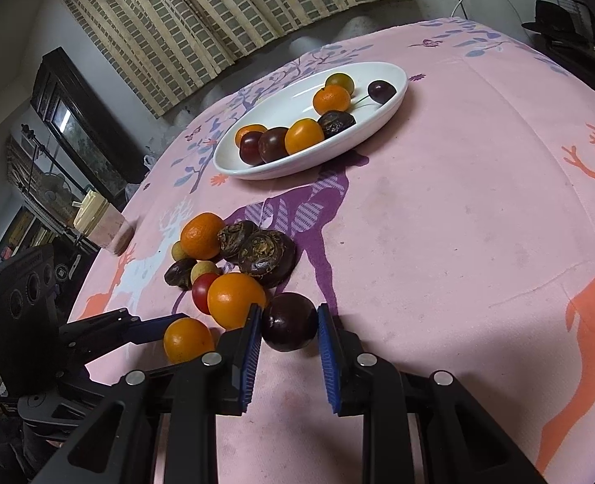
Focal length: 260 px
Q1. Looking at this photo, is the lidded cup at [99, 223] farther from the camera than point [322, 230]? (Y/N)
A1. Y.

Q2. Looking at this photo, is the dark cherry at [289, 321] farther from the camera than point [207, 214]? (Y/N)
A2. N.

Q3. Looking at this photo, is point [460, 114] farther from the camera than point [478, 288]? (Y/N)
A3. Y.

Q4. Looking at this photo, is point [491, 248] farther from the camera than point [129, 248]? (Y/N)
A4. N.

